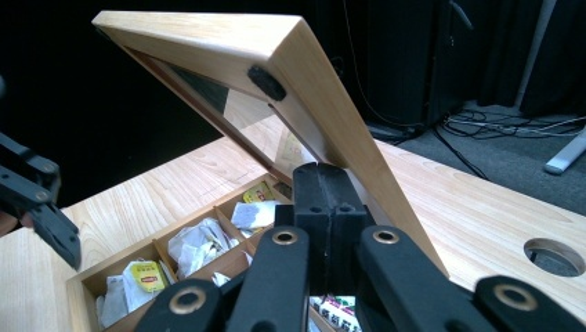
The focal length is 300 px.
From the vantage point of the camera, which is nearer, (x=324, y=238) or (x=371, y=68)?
(x=324, y=238)

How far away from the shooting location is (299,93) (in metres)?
0.08

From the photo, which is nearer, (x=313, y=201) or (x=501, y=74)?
(x=313, y=201)

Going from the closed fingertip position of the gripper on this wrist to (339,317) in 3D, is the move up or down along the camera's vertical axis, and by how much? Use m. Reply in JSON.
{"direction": "down", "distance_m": 0.104}

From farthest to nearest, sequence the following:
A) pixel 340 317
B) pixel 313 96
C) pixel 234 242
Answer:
1. pixel 234 242
2. pixel 340 317
3. pixel 313 96

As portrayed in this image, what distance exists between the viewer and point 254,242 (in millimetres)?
289

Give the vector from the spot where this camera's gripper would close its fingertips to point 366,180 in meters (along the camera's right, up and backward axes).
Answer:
(0.020, 0.001, -0.003)

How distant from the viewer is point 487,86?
2.01 meters

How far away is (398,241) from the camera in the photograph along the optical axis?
0.227 feet

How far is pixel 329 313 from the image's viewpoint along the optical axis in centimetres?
22.3

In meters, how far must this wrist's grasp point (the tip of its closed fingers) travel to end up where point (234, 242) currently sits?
0.21

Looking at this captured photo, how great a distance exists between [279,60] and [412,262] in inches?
2.09

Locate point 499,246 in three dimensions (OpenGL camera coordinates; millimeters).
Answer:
(230, -90, -332)

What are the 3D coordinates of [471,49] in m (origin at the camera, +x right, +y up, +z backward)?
(1.068, 0.694, -1.774)

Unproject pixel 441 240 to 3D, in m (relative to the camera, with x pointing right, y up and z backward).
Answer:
(0.175, -0.087, -0.350)

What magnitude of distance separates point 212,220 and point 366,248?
0.28 m

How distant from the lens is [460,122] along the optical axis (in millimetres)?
1891

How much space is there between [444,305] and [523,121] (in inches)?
89.74

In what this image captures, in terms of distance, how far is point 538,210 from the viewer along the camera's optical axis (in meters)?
0.37

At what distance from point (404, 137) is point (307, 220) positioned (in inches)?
72.70

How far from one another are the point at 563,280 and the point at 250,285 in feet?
1.21

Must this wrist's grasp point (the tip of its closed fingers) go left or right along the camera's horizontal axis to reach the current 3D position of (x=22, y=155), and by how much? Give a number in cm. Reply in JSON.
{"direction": "left", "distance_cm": 18.2}

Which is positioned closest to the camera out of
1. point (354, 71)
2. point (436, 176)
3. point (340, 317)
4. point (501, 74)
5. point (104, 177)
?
point (340, 317)

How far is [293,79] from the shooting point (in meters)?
0.07

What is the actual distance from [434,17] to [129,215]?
1.52m

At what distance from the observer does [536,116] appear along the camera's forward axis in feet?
6.06

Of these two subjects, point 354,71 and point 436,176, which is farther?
point 354,71
